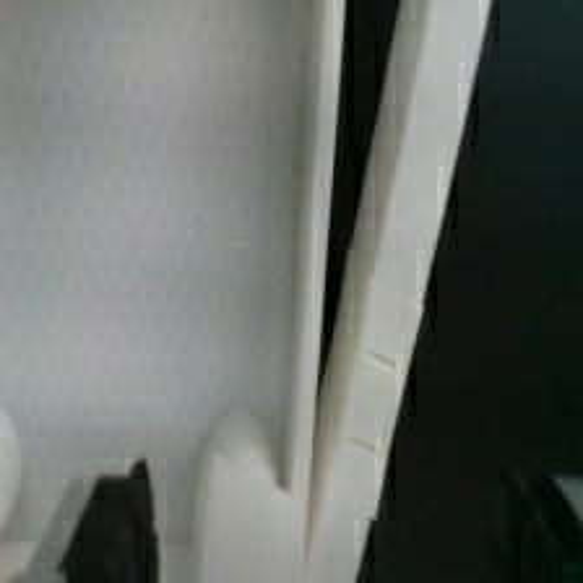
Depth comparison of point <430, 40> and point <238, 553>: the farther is point <238, 553>.
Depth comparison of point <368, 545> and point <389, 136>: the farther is point <368, 545>.
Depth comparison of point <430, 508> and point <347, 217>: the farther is point <430, 508>.
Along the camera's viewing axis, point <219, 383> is 17.3 centimeters out.
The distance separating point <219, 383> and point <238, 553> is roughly 3.9 centimeters.
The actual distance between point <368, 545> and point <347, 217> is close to 9.0 centimeters.
